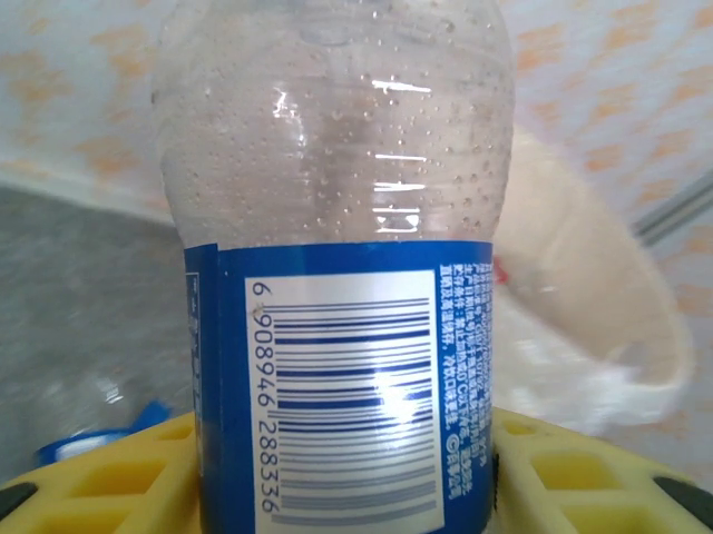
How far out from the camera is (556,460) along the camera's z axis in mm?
70

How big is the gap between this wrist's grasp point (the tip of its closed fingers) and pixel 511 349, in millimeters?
139

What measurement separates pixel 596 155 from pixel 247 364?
2.144 ft

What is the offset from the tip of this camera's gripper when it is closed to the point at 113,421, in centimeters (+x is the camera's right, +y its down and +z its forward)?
(-19.7, 9.1, 26.4)

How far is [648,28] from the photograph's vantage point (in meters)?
0.455

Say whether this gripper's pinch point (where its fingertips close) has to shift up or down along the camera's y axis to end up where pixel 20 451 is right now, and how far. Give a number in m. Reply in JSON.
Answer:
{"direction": "down", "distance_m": 0.099}

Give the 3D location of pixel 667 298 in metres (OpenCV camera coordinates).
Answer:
(0.246, 0.024, 0.337)

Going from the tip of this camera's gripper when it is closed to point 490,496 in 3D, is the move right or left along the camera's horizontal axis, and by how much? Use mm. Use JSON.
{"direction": "right", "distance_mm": 21}

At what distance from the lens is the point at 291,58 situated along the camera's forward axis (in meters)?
0.074

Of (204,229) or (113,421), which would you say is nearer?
(204,229)

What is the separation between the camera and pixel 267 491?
58 mm

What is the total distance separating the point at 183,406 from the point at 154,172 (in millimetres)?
266

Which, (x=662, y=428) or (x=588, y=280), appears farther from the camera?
(x=662, y=428)

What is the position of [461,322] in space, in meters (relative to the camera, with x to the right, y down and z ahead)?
(0.016, 0.008, 0.065)

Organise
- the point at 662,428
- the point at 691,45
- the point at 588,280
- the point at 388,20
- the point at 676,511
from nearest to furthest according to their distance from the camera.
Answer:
1. the point at 676,511
2. the point at 388,20
3. the point at 588,280
4. the point at 691,45
5. the point at 662,428

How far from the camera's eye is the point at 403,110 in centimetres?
7.1

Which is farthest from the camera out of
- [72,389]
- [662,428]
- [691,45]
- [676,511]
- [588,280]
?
[662,428]

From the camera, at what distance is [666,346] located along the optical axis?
0.306m

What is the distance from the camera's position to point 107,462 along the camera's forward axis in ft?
0.227

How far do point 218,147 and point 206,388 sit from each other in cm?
3.9

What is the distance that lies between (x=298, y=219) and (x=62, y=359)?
1.272ft

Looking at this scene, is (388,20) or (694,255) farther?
(694,255)

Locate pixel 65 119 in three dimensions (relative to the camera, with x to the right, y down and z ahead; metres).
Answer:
(-0.284, -0.148, 0.431)

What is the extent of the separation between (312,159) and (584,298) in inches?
15.59

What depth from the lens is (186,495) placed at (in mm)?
63

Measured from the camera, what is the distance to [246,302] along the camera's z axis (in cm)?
6.0
